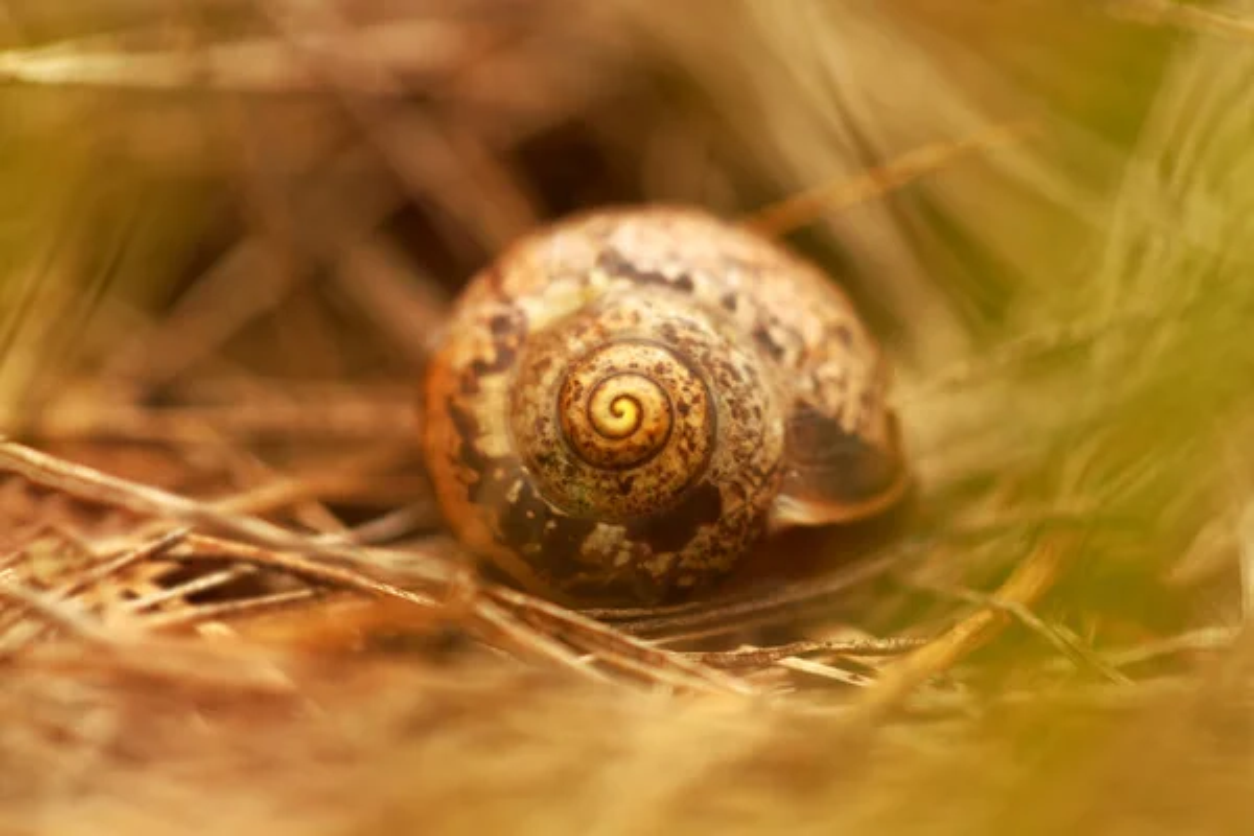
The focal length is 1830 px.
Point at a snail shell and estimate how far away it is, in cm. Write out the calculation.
Position in the image: (651, 404)
Endpoints: (425, 425), (885, 383)
Apparent size = √((885 - 425)² + (425 - 383)²) = 462 px
Real size ≈ 1.9 cm
Distance from the camera = focal length × real size / apparent size = 1830 × 1.9 / 462 = 7.5 cm
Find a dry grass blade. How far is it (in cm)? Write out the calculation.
Position in the image: (878, 180)
Endpoints: (749, 226), (1033, 126)
Apparent size = √((1033 - 749)² + (226 - 126)²) = 301 px
Real size ≈ 1.5 cm
Distance from the camera = focal length × real size / apparent size = 1830 × 1.5 / 301 = 9.1 cm
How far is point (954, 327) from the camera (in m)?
0.091
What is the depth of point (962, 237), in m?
0.093
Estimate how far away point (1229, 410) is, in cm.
7.2
